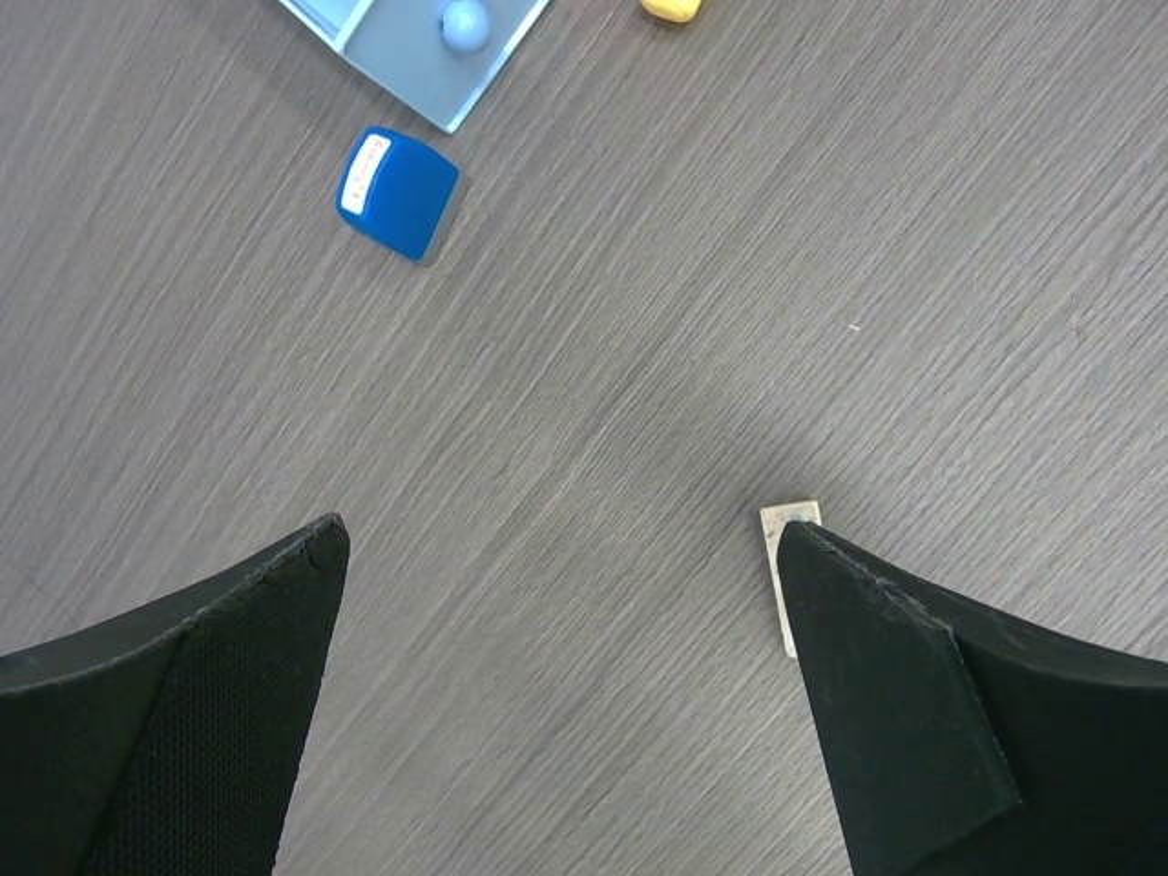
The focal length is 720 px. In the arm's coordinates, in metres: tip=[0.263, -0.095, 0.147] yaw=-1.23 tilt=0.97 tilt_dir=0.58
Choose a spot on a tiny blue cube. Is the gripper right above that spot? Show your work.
Tiny blue cube: at (395, 196)
Where the gripper would land: (687, 506)
Gap right in the picture ≈ -0.102 m
Gap up in the picture ≈ 0.118 m
Picture right, in the arm's axes = (cos(yaw), sin(yaw)) = (cos(-1.23), sin(-1.23)) = (0.334, -0.942)
Picture up, in the arm's axes = (-sin(yaw), cos(yaw)) = (0.942, 0.334)
Move = gap right · picture right + gap up · picture up = -0.102 · (0.334, -0.942) + 0.118 · (0.942, 0.334) = (0.077, 0.135) m
Target = tip + move = (0.263, -0.095) + (0.077, 0.135) = (0.340, 0.040) m
Length of the move = √(0.077² + 0.135²) = 0.155 m
Lined up (within 0.02 m)? 0.155 ≥ 0.02, so no
